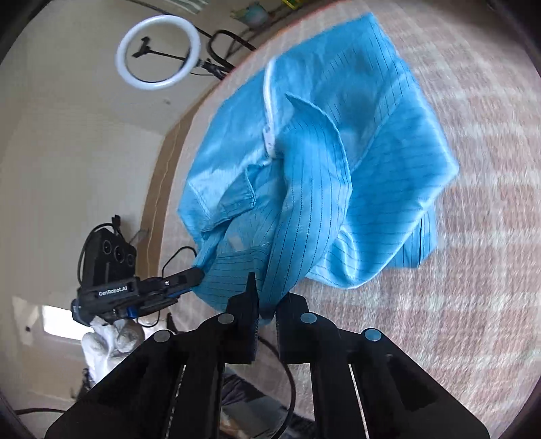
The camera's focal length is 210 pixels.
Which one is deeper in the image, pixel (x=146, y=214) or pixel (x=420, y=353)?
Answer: pixel (x=146, y=214)
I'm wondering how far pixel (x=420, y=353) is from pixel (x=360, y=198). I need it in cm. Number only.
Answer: 10.8
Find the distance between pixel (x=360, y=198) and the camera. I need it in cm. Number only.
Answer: 11.4
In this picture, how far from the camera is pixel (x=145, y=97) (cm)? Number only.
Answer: 162.0
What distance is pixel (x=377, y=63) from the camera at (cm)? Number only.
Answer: 9.2
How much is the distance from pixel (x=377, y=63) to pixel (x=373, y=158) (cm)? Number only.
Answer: 7.1
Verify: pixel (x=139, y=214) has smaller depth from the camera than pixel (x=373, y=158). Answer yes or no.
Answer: No.
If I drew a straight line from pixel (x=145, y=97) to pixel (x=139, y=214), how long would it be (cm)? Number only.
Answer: 138.7
